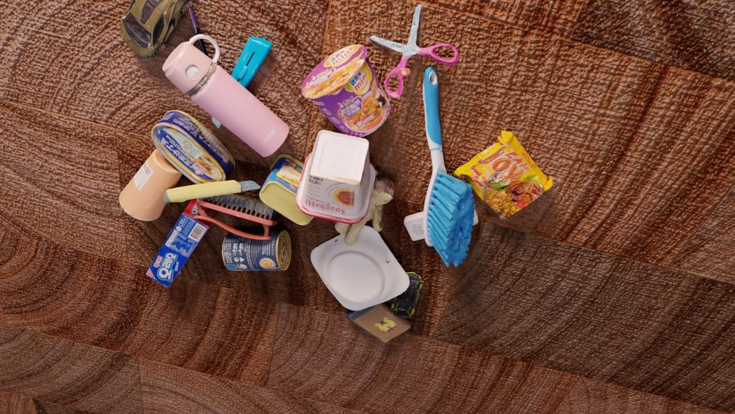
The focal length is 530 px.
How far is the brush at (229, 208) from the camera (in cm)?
94.3
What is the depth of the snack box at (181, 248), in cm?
102.3
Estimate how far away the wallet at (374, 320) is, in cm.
109.4
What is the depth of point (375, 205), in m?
0.879
